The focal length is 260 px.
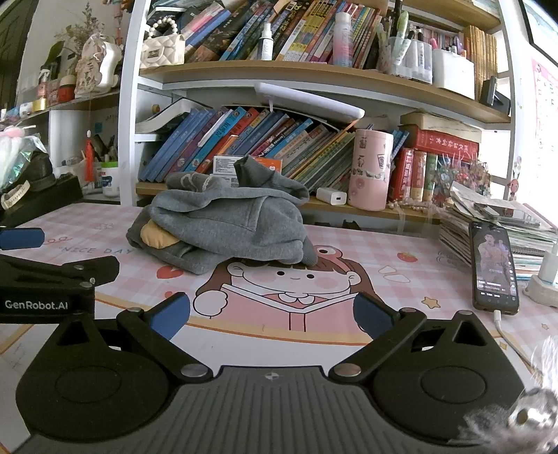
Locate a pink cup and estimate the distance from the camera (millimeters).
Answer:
(371, 168), 480 millimeters

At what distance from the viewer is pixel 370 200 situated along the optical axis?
503mm

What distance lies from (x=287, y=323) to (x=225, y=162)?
39.9 cm

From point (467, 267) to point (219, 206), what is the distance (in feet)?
1.398

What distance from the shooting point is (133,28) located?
0.416m

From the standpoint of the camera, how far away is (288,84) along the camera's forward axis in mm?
553

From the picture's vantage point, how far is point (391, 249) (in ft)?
1.381

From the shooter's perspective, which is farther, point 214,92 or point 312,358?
point 214,92

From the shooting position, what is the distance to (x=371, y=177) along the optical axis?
0.484m

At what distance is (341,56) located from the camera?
45.1 centimetres

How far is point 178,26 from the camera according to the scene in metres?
0.455

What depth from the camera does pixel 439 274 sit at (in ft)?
1.104

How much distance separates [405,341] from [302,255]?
259 millimetres

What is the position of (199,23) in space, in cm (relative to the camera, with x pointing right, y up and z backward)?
(-16.8, 50.7, -46.4)

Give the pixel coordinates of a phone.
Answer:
(493,265)

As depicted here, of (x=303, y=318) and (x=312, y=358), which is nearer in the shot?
(x=312, y=358)

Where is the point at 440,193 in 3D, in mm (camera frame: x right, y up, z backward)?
(414, 94, -527)

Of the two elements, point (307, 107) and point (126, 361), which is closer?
point (126, 361)

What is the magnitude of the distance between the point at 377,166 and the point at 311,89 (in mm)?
253
